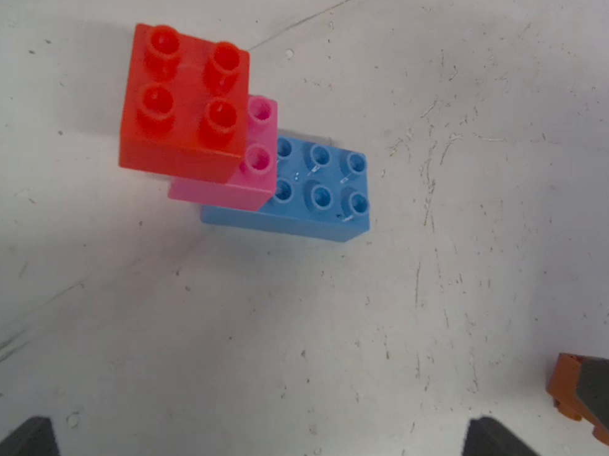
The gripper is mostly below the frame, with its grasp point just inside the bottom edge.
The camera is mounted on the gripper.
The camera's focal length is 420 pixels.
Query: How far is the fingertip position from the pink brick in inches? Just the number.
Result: 2.5
